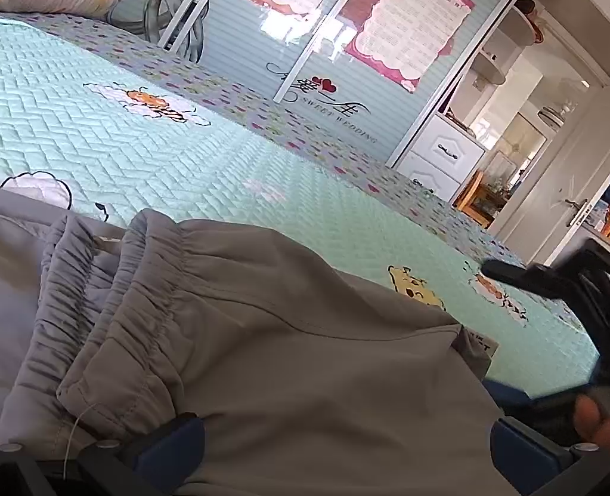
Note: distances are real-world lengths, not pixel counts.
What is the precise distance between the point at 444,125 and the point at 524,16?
2.915ft

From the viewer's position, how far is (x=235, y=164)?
467 mm

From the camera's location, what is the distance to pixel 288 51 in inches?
85.14

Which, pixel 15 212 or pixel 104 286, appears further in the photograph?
pixel 15 212

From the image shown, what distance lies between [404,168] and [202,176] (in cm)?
216.5

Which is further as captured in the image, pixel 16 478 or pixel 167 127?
pixel 167 127

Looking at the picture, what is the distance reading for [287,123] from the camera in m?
1.041

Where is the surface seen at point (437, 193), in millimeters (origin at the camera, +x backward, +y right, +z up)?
(-2471, 745, 326)

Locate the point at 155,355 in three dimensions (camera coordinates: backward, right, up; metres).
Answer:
(-0.135, -0.048, -0.033)

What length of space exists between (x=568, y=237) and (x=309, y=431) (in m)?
2.774

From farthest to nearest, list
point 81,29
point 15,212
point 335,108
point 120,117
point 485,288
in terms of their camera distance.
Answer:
point 335,108 → point 81,29 → point 485,288 → point 120,117 → point 15,212

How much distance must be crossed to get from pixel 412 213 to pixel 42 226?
30.95 inches

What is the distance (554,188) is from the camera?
108.87 inches

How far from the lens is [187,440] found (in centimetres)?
11.1

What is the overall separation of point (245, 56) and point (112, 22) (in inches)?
29.98

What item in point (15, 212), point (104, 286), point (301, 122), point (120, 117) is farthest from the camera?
point (301, 122)

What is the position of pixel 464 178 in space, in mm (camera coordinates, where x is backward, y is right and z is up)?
(-2432, 898, 415)

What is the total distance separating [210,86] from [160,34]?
1.432 metres

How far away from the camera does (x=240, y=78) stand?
2213 mm

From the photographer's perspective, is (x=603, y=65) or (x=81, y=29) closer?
(x=81, y=29)

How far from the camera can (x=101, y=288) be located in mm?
145

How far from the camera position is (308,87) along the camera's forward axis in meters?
2.226

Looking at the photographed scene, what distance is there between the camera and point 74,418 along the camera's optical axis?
0.331 feet
